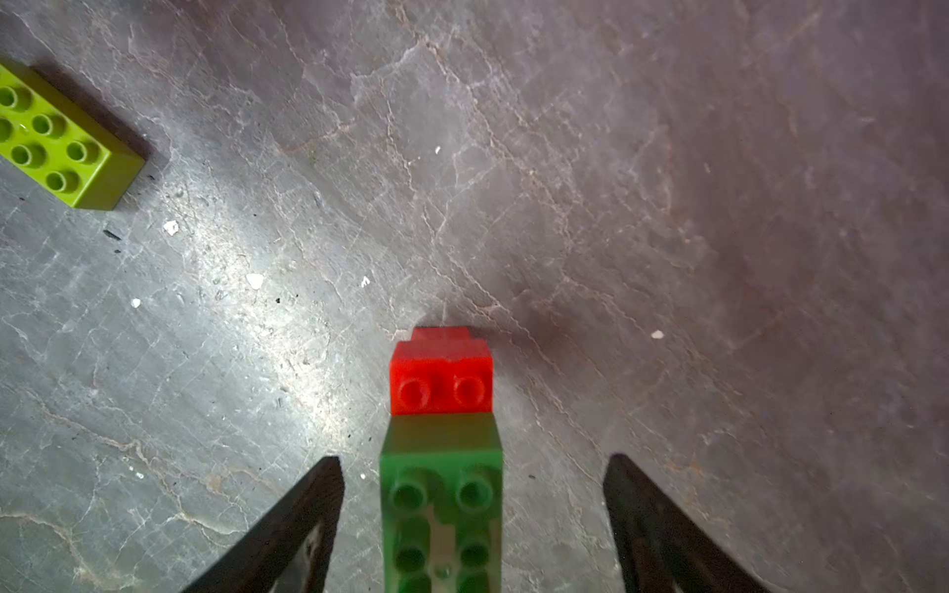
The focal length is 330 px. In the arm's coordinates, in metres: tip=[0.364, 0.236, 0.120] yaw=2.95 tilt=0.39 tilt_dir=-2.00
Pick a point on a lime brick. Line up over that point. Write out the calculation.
Lime brick: at (440, 458)
Going straight down, the gripper lands at: (471, 479)
Offset right in the picture: about -0.009 m
Offset up in the picture: about 0.013 m
Picture right, in the arm's axes = (cos(yaw), sin(yaw)) = (cos(2.95), sin(2.95)) = (-0.982, 0.190)
Picture up, in the arm's axes = (-sin(yaw), cos(yaw)) = (-0.190, -0.982)
Move = offset right * picture right + offset up * picture up = -0.009 * (-0.982, 0.190) + 0.013 * (-0.190, -0.982) = (0.006, -0.014) m
Target = tip + move = (0.364, 0.236) + (0.006, -0.014) = (0.370, 0.222) m
Length of the move = sqrt(0.006^2 + (-0.014)^2) = 0.015 m
Lined up before moving (within 0.02 m)? 0.015 < 0.02, so yes
